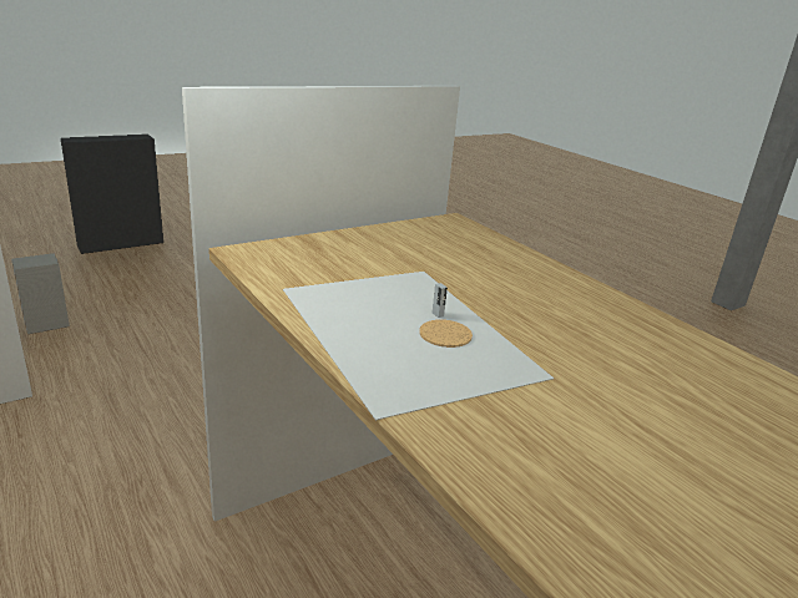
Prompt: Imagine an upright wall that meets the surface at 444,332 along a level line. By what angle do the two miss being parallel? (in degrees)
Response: roughly 90°

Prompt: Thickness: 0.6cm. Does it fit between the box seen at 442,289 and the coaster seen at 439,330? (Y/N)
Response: Y

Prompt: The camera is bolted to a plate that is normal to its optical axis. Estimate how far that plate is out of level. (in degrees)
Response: roughly 64°

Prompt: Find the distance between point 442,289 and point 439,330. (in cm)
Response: roughly 7.3cm

